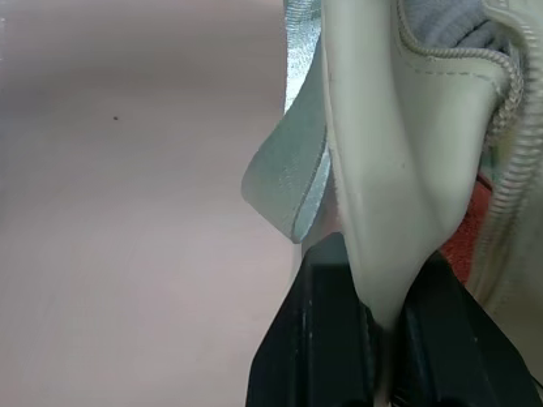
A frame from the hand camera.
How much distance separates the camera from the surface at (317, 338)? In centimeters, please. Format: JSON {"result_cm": 6.2}
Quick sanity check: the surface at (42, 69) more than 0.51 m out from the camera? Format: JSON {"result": false}
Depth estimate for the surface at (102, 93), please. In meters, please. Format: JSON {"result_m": 0.258}
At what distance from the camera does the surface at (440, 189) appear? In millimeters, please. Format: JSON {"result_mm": 73}
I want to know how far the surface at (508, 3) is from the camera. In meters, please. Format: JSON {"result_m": 0.084}
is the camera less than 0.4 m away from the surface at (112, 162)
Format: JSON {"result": true}
